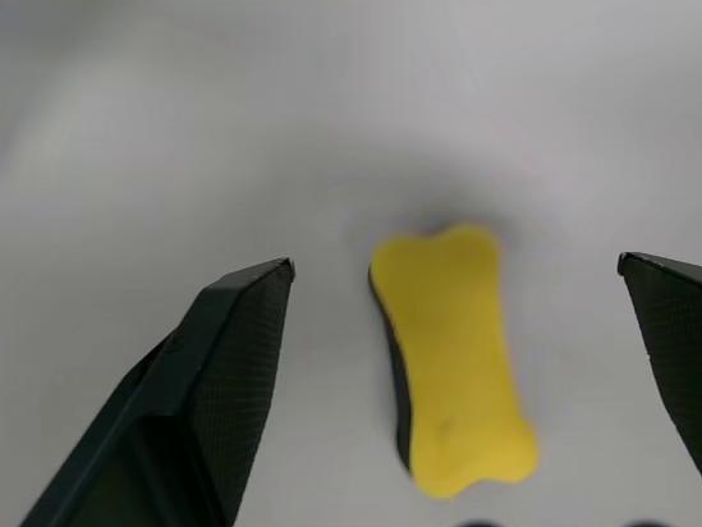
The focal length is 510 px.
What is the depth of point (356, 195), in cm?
15.4
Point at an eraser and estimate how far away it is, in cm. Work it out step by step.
Pixel: (448, 353)
Opposite edges: (426, 235), (474, 482)
Span in the image = √((474 − 426)² + (482 − 235)²) = 252 px
Actual span ≈ 7.1 cm
Distance = focal length × actual span ÷ span in the image = 510 × 7.1 ÷ 252 = 14.4 cm
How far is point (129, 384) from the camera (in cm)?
6.3
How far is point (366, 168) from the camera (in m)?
0.16
